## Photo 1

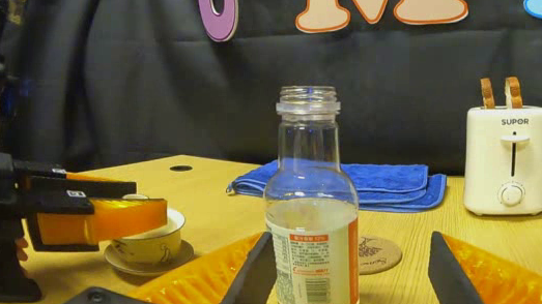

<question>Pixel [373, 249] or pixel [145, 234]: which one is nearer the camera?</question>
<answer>pixel [145, 234]</answer>
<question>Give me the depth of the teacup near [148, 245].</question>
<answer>roughly 288 mm</answer>
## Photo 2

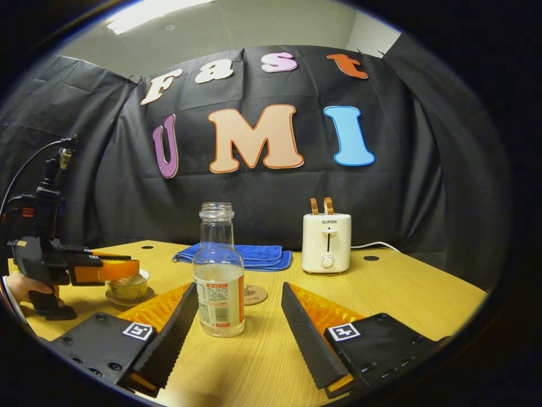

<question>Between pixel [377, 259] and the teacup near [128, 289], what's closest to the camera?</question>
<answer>the teacup near [128, 289]</answer>
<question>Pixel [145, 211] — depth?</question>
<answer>roughly 763 mm</answer>
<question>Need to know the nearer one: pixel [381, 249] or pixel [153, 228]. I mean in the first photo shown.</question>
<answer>pixel [153, 228]</answer>
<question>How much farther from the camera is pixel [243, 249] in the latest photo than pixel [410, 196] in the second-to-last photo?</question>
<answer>129 mm</answer>
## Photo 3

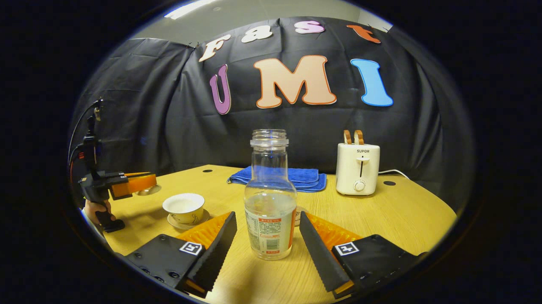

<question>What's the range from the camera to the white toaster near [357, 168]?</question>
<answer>roughly 314 mm</answer>
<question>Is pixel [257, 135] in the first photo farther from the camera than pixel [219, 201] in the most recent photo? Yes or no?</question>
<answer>yes</answer>
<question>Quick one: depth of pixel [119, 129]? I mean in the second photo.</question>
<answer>roughly 753 mm</answer>
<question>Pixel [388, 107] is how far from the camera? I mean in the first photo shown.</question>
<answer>roughly 631 mm</answer>
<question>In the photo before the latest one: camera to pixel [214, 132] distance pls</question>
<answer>roughly 705 mm</answer>
